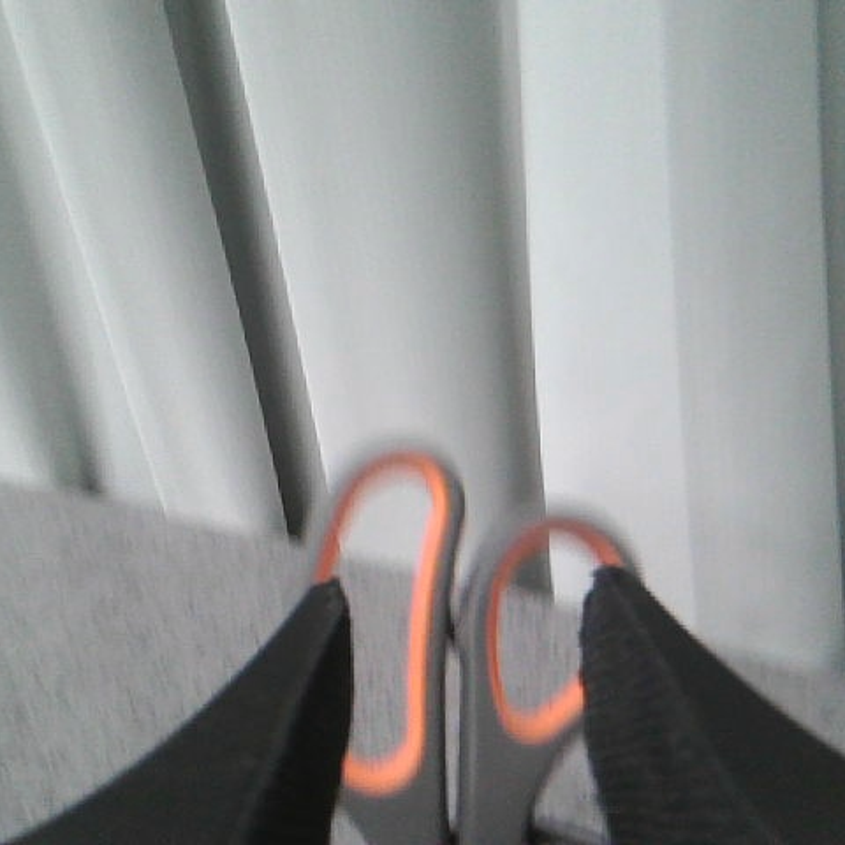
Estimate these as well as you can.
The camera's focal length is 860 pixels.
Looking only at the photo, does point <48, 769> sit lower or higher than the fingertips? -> Point <48, 769> is lower in the photo.
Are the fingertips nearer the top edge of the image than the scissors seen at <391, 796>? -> Yes.
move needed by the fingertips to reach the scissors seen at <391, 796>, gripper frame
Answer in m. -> Head 0.016 metres left, 0.065 metres down and 0.038 metres forward.
